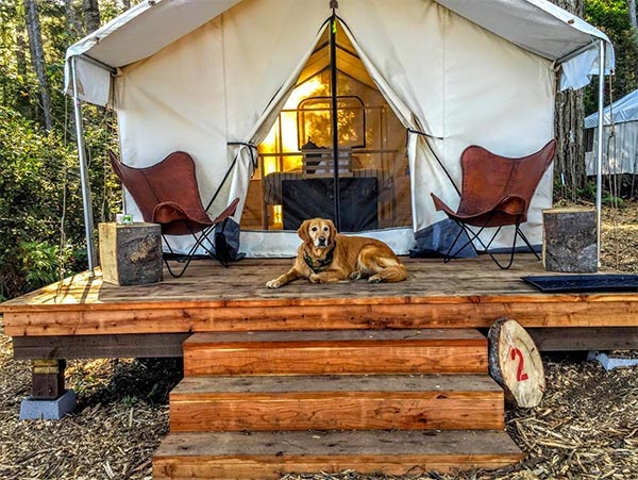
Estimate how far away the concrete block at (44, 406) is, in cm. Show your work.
Opposite edges: (19, 412), (76, 402)
Real size ≈ 30.0 cm
Apparent size = sqrt((76 - 19)^2 + (412 - 402)^2) = 58 px
Focal length ≈ 500 px
Distance from the camera = focal length * real size / apparent size = 500 * 30.0 / 58 = 258.6 cm
